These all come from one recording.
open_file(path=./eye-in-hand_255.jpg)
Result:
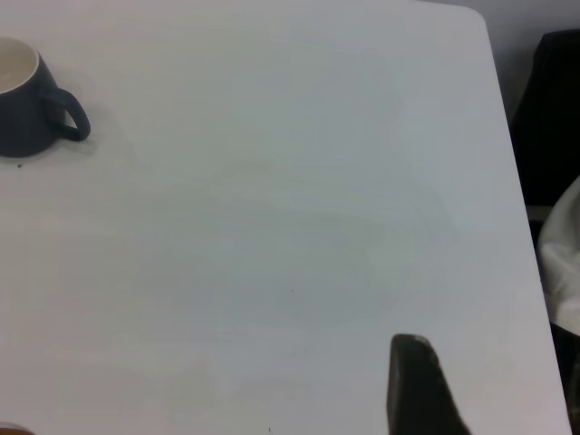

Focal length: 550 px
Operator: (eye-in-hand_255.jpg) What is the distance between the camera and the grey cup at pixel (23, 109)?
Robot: 51.1 cm
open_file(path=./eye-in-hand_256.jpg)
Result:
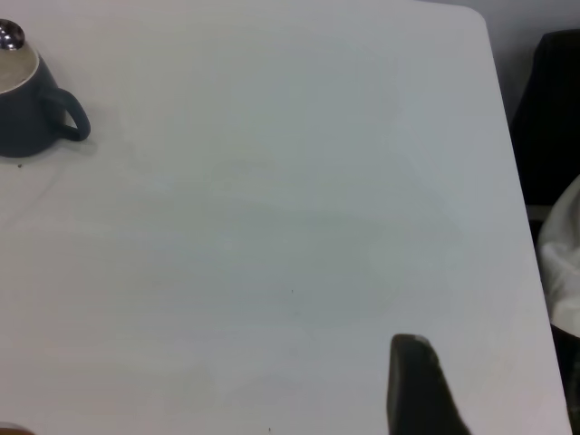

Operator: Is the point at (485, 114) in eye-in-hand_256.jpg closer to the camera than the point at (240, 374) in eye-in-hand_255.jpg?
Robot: no
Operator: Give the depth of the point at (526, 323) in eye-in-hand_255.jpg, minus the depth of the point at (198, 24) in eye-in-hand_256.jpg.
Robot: -17.2 cm
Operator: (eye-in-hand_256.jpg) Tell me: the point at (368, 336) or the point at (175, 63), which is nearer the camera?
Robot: the point at (368, 336)
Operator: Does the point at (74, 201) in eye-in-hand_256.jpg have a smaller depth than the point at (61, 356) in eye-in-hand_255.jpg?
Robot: no
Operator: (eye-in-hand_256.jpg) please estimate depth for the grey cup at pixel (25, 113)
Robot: 51.5 cm
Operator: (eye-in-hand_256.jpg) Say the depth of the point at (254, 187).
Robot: 57.3 cm
